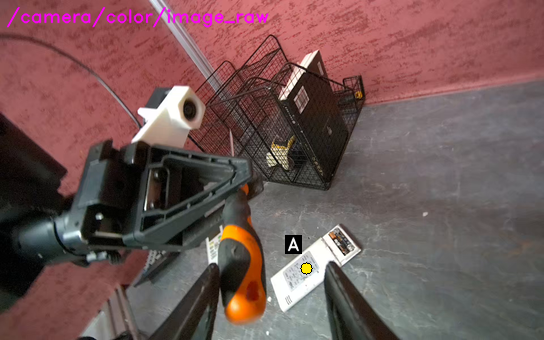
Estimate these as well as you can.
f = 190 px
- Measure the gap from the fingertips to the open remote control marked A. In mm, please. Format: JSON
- {"result_mm": 260}
